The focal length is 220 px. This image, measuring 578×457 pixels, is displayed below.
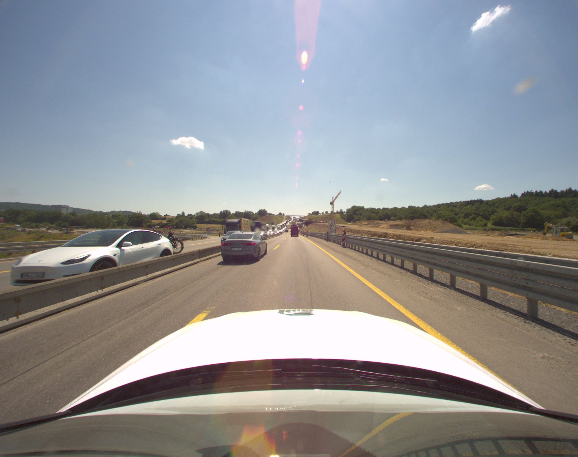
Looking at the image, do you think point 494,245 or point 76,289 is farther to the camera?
point 494,245

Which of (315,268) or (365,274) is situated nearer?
(365,274)

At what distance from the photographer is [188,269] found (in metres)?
8.40

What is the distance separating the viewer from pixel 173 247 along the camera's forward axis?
31.2 feet

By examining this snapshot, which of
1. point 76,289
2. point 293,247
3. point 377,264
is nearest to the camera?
point 76,289

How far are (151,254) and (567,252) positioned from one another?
18812mm

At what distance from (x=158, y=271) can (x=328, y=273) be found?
5633mm

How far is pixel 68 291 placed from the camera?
4254 millimetres

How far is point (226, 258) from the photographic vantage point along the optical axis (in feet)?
29.3

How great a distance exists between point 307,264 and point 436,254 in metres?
4.77

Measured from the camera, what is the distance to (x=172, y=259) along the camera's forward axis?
26.0ft

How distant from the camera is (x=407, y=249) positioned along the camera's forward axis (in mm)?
8244

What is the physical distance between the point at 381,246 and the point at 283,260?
5018 mm

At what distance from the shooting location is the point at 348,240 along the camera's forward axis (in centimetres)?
1871

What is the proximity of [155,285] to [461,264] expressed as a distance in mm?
7970

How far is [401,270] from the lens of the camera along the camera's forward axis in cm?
826

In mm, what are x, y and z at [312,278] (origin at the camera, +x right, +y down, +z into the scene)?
(581, 1546, 6571)

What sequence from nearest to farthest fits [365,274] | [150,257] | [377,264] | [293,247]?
[365,274] → [150,257] → [377,264] → [293,247]

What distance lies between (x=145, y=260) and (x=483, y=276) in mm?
9940

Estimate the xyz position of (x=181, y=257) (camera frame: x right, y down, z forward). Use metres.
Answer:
(-4.43, 1.20, 8.61)

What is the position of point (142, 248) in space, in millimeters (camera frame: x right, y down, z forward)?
(-5322, 728, 7646)

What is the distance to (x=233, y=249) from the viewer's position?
905cm

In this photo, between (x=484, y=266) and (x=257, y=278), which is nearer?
(x=484, y=266)
